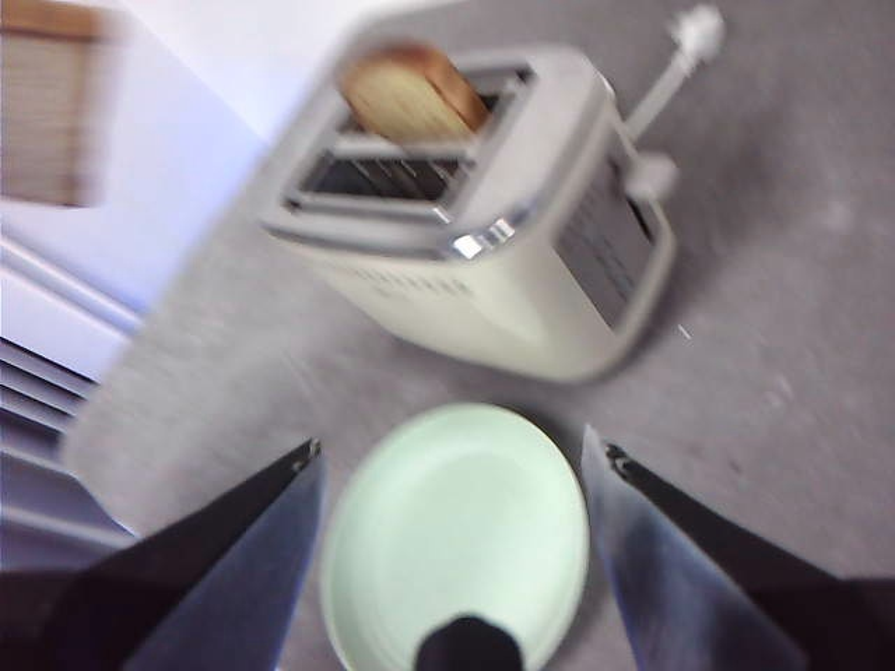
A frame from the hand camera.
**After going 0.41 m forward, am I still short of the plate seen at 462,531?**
nope

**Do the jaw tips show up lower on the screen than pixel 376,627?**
nope

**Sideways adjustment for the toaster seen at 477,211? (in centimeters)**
1.1 cm to the right

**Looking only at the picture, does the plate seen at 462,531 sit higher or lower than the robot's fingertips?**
lower

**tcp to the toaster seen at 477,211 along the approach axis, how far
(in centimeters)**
roughly 21.8 cm

